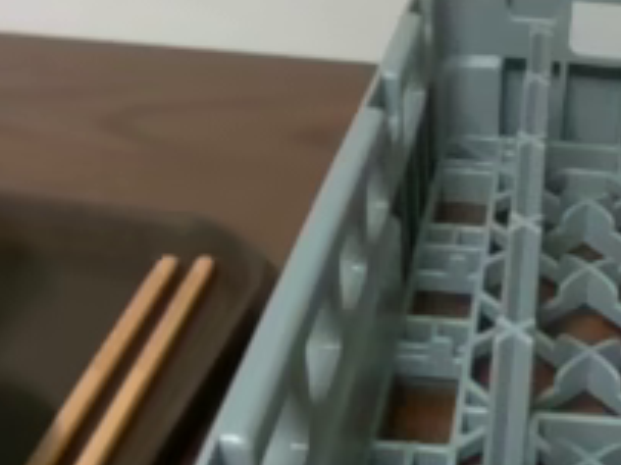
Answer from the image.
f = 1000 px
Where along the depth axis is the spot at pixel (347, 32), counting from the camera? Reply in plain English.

Around 61.1cm.

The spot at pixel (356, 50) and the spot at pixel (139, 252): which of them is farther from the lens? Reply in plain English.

The spot at pixel (356, 50) is the farther one.

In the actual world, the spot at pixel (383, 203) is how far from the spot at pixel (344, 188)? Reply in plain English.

I'd say 4.8cm.

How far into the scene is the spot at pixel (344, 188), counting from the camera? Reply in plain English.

I'd estimate 28.8cm.

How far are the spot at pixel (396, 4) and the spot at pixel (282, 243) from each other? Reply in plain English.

It comes to 20.4cm.

